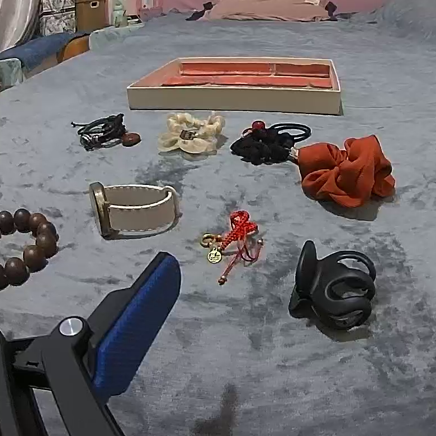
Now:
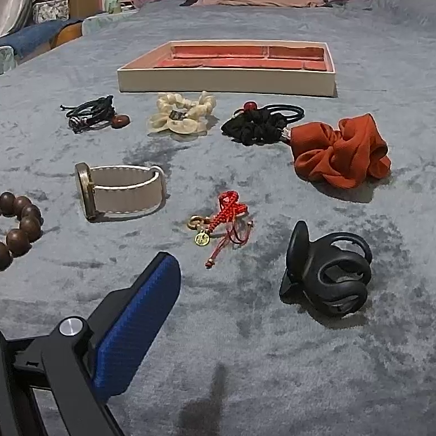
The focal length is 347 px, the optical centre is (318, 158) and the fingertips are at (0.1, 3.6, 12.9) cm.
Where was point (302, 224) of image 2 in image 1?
[310, 243]
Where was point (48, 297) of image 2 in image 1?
[66, 311]
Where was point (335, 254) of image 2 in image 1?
[341, 271]
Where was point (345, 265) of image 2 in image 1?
[350, 281]
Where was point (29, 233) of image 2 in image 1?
[46, 250]
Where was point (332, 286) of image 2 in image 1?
[338, 302]
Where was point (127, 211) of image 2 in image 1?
[141, 229]
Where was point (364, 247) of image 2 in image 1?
[368, 265]
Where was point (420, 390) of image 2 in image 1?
[421, 398]
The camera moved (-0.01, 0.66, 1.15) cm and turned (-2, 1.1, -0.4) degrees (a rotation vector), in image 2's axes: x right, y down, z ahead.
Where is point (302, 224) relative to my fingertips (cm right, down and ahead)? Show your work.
In image 1: (310, 243)
Lens distortion: small
Corrected for the turn = (310, 243) rotated by (2, -1.1, 0.4) degrees = (303, 230)
Shift in y = 230 - 224 = 6 px, too small to triangulate
Depth: about 18.1 cm
Right of the camera = (x - centre x) * depth / focal length = (302 - 318) * 18.1 / 347 = -0.8 cm
Down from the camera = (y - centre y) * depth / focal length = (224 - 158) * 18.1 / 347 = 3.4 cm
From the fingertips = (right, down, depth) - fingertips = (-0.8, 3.4, 18.1) - (0.1, 3.6, 12.9) = (-0.9, -0.2, 5.2) cm
Between the fingers? no
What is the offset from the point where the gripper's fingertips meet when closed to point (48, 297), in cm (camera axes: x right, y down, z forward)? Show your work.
In image 1: (66, 311)
Lens distortion: too large to triangulate
Depth: about 14.6 cm
Right of the camera: about -16.1 cm
Down from the camera: about 8.3 cm
From the fingertips = (right, down, depth) - fingertips = (-16.1, 8.3, 14.6) - (0.1, 3.6, 12.9) = (-16.2, 4.7, 1.7) cm
Between the fingers? no
